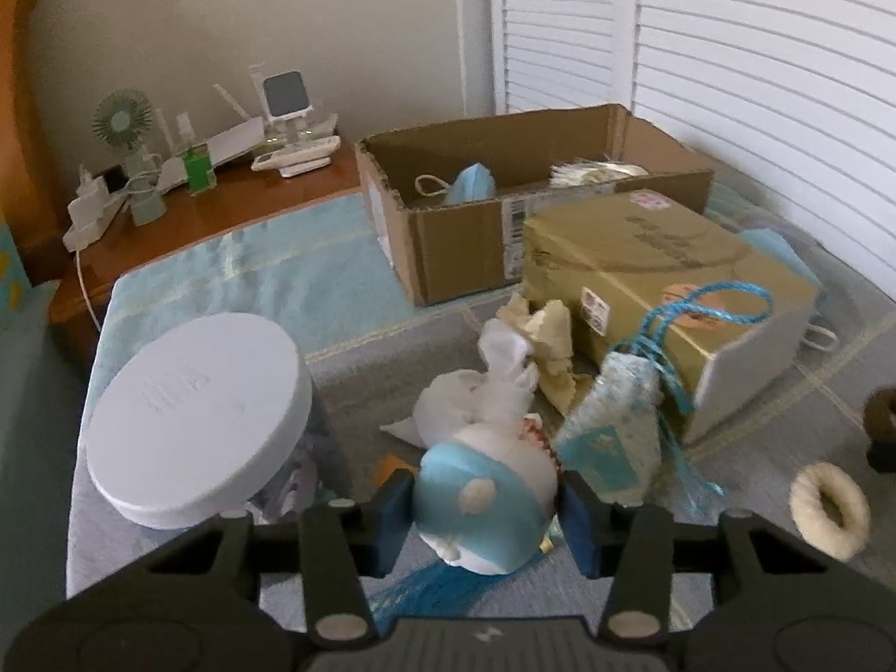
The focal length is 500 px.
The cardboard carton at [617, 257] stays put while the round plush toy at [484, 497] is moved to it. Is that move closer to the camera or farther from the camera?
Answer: farther
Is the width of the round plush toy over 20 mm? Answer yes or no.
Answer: yes
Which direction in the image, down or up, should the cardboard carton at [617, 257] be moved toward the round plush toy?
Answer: down
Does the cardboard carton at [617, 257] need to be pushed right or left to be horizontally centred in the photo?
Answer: left
